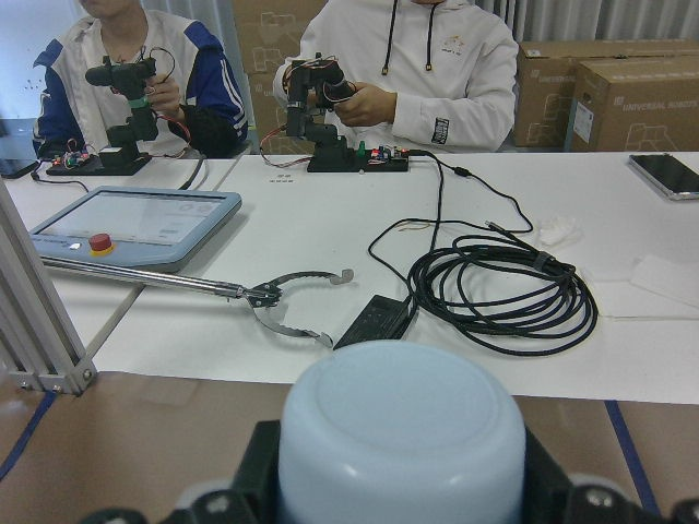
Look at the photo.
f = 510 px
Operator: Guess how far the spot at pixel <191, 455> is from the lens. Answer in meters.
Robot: 0.396 meters
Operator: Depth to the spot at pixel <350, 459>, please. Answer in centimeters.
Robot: 10.2 centimeters
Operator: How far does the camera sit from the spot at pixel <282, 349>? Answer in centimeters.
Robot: 59.4 centimeters
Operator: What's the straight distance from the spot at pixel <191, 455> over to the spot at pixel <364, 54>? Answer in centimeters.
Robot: 108.2 centimeters
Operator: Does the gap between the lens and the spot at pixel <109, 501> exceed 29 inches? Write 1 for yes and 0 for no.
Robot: 0
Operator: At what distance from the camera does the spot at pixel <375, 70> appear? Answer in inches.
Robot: 48.7 inches
